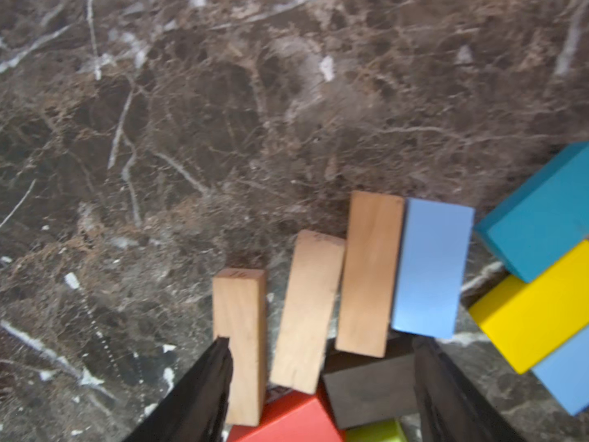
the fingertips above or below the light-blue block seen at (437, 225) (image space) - below
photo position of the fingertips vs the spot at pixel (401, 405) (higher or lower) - higher
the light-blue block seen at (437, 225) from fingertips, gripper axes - right 2.1 inches, then up 0.7 inches, then forward 1.9 inches
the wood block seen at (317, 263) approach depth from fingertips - 1.8 inches
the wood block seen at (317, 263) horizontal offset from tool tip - left 0.1 inches
